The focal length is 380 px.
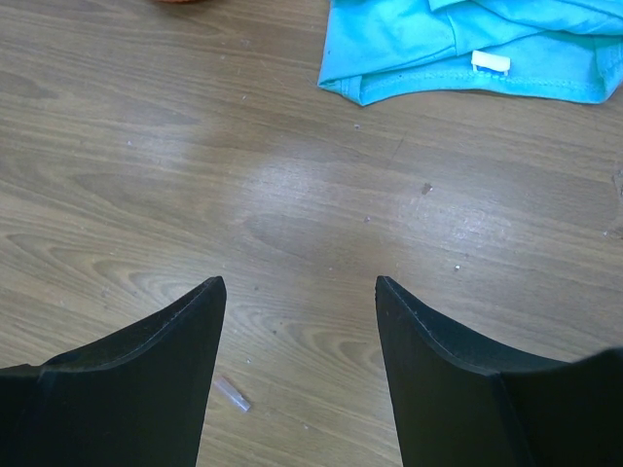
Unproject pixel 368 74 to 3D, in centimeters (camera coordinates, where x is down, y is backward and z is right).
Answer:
(-11.4, -27.0, 3.8)

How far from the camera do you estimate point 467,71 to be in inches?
10.13

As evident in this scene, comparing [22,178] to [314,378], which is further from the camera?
[22,178]

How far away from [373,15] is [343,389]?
270mm

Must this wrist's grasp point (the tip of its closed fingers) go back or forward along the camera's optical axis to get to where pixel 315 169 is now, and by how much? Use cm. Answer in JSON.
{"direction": "forward", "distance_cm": 13.5}

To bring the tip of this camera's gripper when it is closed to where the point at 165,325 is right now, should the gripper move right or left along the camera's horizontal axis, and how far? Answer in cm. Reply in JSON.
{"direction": "left", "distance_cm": 3.2}

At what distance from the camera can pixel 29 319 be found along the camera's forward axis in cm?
33.0

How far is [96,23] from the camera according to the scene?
319 mm

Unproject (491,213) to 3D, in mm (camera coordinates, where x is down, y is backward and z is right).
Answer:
(-15, -261, 121)

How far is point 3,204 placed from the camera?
0.336 meters

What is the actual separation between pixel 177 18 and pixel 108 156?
0.411 ft

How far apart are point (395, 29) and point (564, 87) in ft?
0.390

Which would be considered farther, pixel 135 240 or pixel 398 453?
pixel 135 240

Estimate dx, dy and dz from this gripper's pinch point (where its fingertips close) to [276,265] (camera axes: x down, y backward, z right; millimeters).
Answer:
(3, -140, -22)

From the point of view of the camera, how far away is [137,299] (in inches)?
12.23

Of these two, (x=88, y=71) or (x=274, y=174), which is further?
(x=88, y=71)

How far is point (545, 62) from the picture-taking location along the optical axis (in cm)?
25.3

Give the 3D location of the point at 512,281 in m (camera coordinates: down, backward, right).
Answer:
(0.031, -0.258, 0.135)

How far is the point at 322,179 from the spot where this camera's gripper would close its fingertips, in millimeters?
148

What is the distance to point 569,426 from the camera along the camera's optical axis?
41 millimetres

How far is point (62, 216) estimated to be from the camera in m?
0.324

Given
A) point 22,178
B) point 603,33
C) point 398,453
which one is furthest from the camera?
point 22,178

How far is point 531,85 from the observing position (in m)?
0.253

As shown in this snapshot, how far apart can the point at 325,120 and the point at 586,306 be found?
219 millimetres

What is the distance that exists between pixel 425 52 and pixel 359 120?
6.3 cm

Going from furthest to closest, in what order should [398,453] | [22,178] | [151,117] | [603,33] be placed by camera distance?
[22,178] > [151,117] > [398,453] > [603,33]

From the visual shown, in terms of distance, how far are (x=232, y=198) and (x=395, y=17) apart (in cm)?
17.6
